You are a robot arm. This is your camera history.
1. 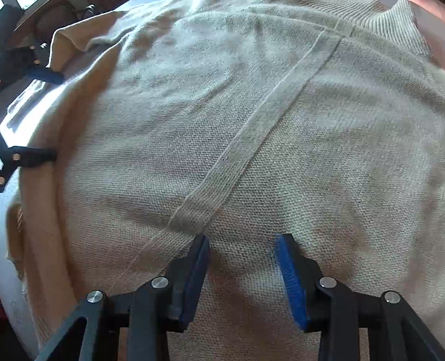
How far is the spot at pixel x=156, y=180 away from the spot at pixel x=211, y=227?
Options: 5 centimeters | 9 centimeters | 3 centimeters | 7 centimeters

5 centimeters

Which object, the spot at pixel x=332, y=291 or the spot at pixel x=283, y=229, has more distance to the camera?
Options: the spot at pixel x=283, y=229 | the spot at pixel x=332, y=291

the spot at pixel x=283, y=229

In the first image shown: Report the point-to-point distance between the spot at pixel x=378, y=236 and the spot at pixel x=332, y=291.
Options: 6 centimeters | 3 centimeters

6 centimeters

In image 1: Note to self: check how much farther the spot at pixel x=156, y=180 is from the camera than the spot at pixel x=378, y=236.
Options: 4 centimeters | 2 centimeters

4 centimeters

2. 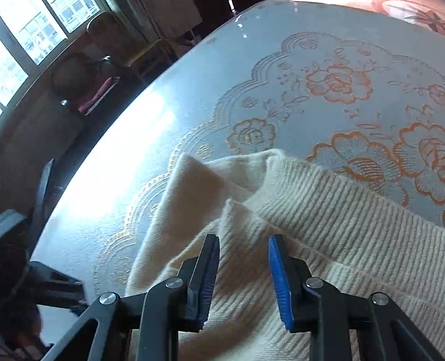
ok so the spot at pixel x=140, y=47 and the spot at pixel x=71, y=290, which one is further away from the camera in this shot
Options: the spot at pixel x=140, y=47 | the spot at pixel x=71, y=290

the spot at pixel x=140, y=47

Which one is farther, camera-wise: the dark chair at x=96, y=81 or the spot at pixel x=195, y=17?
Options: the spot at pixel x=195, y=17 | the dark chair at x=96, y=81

the spot at pixel x=195, y=17

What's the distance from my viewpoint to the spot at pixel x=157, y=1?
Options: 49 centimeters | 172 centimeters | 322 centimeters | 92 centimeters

172 centimeters

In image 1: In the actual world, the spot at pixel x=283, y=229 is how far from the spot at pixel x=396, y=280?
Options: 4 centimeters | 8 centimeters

8 centimeters

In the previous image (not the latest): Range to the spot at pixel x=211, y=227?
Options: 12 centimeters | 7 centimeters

12 centimeters

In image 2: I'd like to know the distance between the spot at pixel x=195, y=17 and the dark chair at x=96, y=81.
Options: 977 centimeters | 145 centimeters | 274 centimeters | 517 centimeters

145 centimeters

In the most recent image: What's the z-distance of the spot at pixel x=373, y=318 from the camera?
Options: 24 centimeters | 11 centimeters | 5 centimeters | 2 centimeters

5 centimeters

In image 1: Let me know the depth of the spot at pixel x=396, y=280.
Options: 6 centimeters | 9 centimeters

9 centimeters

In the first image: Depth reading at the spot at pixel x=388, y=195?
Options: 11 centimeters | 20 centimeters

11 centimeters

